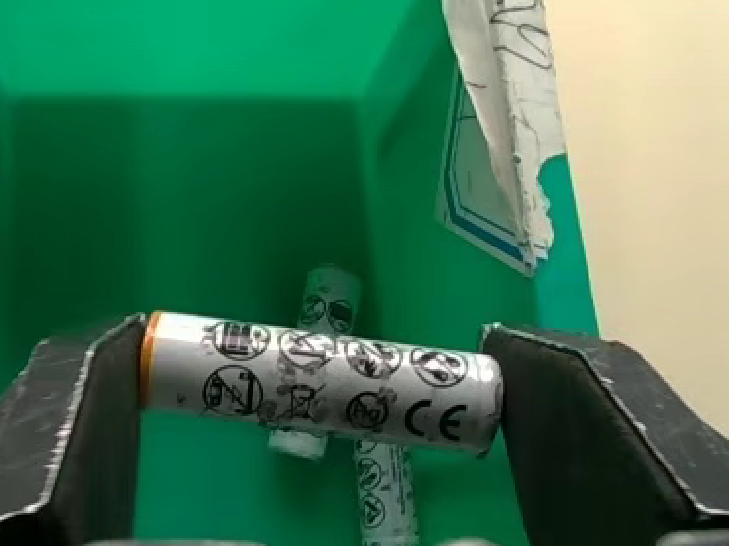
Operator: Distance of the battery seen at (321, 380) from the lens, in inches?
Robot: Looks like 4.1 inches.
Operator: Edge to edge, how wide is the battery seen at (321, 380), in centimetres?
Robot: Approximately 1.3 centimetres.
